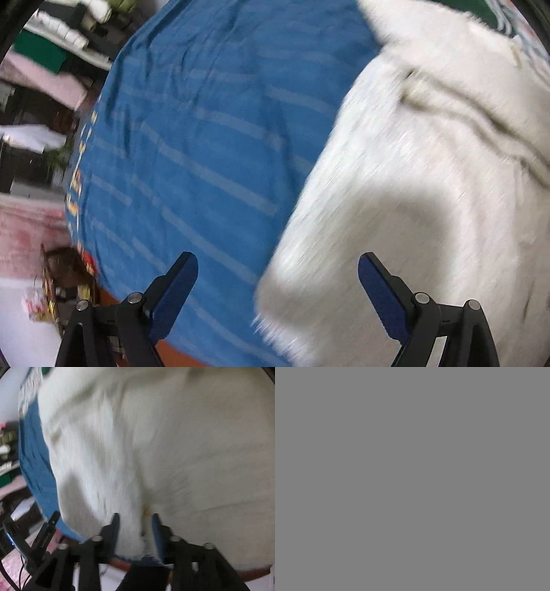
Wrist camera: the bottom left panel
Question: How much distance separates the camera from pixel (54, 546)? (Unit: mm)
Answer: About 1372 millimetres.

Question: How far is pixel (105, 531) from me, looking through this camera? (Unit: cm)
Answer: About 8.8 centimetres.

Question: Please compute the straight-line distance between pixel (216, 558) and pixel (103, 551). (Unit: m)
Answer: About 0.079 metres.

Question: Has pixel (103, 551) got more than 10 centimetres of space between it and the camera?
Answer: No.

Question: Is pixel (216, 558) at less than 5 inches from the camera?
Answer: Yes.

